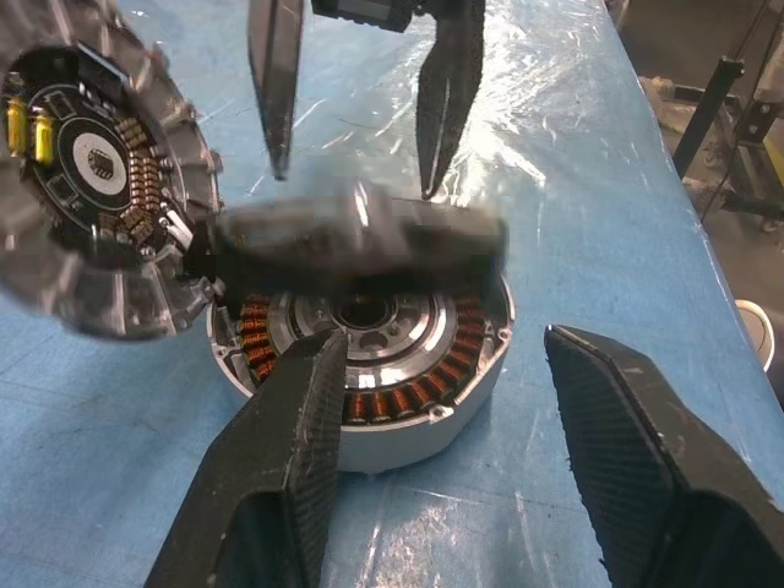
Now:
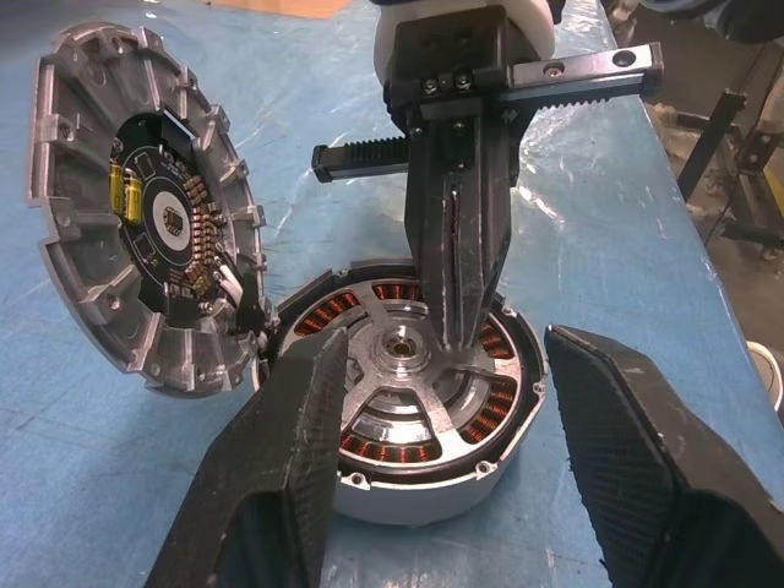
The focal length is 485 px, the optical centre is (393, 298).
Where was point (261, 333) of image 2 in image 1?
[217, 280]
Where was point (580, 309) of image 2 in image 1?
[558, 262]
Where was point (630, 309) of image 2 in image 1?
[610, 261]
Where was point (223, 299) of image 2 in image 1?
[171, 245]
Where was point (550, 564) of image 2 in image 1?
[520, 508]
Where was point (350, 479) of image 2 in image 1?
hidden
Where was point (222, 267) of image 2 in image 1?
[169, 213]
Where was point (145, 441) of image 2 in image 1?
[106, 399]
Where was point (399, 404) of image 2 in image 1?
[358, 350]
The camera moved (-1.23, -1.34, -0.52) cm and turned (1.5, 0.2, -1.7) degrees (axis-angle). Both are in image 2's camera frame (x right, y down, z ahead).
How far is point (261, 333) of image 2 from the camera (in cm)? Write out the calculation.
In image 1: (217, 280)
Lens distortion: small
Without the rotation = (217, 280) rotated by (-1.5, -0.2, 1.7) degrees = (216, 287)
Shift in y = 287 - 333 = -46 px
Pixels from centre = 287 - 298 = -11 px
Depth = (focal length * move down - pixels from centre * move ahead) / shift = (485 * (-1.34) - (-11) * (-0.52)) / (-46) = (-649.9 - 5.72) / (-46) = -655.62 / (-46) = 14.3 cm
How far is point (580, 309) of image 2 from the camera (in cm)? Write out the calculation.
In image 1: (558, 262)
Lens distortion: small
Without the rotation = (558, 262) rotated by (-1.5, -0.2, 1.7) degrees = (557, 280)
Shift in y = 280 - 309 = -29 px
Pixels from centre = 280 - 298 = -18 px
Depth = (focal length * move down - pixels from centre * move ahead) / shift = (485 * (-1.34) - (-18) * (-0.52)) / (-29) = (-649.9 - 9.36) / (-29) = -659.26 / (-29) = 22.7 cm
